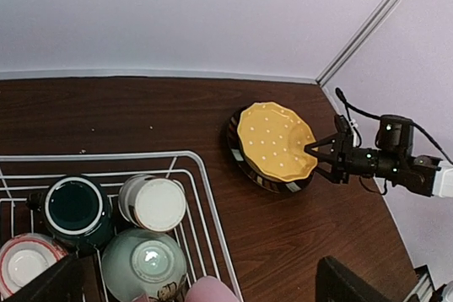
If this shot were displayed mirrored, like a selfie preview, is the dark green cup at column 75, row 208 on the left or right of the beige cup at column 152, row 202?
Right
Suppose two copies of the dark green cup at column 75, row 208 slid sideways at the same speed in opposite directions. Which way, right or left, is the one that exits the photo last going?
Right
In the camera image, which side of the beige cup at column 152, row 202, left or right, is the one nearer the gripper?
Right
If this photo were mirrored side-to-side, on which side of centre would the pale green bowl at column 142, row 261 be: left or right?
Right
